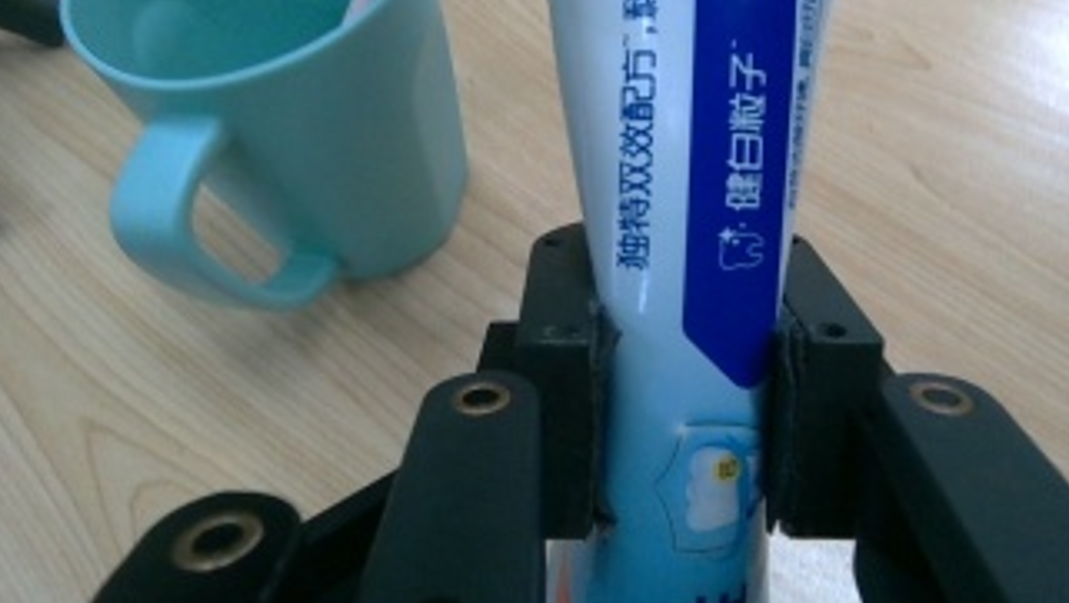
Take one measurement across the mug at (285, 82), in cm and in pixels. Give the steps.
Real size ≈ 7.7 cm
Edges: (125, 97), (450, 67)
Apparent size = √((450 - 125)² + (97 - 67)²) = 326 px
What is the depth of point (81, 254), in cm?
25.2
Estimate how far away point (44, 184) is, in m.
0.271
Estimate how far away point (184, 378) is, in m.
0.224
